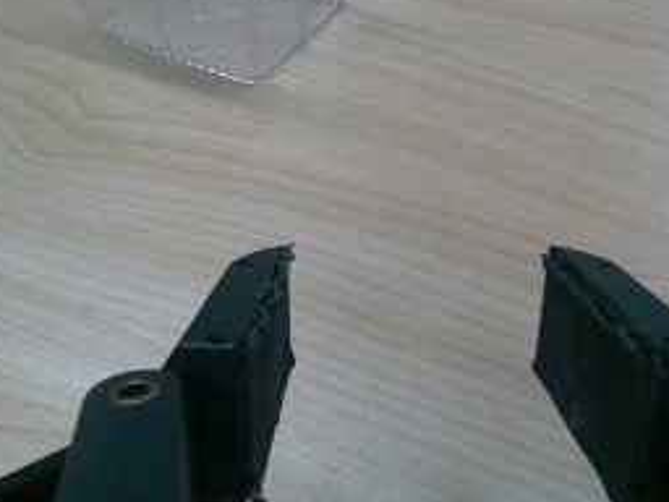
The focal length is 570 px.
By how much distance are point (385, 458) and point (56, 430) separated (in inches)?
3.37

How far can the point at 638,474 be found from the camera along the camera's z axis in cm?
7.1

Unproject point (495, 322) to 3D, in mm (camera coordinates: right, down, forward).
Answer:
(48, 21, 165)

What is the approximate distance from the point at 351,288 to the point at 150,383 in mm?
108

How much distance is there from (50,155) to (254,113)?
77mm

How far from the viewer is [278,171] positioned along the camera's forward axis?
208mm

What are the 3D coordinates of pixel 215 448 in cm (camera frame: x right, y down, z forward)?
(-1.5, 2.6, 7.5)

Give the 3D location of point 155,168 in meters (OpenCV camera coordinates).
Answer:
(-0.065, -0.030, 0.211)

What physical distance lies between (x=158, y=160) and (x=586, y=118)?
0.548ft

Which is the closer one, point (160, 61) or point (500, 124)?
point (500, 124)

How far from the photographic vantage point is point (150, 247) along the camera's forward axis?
188mm

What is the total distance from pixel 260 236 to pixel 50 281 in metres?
0.065

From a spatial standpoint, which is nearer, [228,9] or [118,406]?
[118,406]

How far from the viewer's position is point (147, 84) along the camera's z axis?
243mm

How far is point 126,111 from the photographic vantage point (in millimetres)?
232

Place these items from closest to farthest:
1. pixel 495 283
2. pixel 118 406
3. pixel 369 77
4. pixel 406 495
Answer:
pixel 118 406, pixel 406 495, pixel 495 283, pixel 369 77

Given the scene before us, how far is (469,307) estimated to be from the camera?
16.9 centimetres

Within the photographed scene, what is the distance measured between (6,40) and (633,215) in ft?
0.908

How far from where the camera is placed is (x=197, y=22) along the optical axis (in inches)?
9.01

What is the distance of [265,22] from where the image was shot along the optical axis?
0.223 metres

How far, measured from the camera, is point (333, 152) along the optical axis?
21.3 cm

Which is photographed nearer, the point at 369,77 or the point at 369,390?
the point at 369,390

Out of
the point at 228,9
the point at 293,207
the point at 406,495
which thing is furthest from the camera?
the point at 228,9
